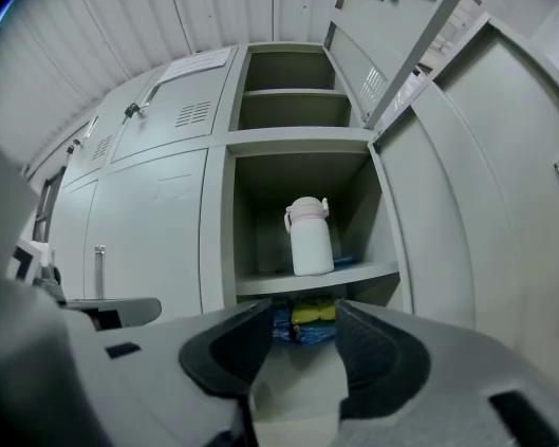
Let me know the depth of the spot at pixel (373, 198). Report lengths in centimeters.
It's 32.6 cm away.

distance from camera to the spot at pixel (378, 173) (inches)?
Looks like 8.7 in.

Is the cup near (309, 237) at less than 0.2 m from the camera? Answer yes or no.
no

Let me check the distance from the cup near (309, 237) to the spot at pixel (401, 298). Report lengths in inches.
About 8.9 in.

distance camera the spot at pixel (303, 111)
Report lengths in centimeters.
It's roughly 40.1 cm from the lens.

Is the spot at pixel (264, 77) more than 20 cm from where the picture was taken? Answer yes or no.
yes

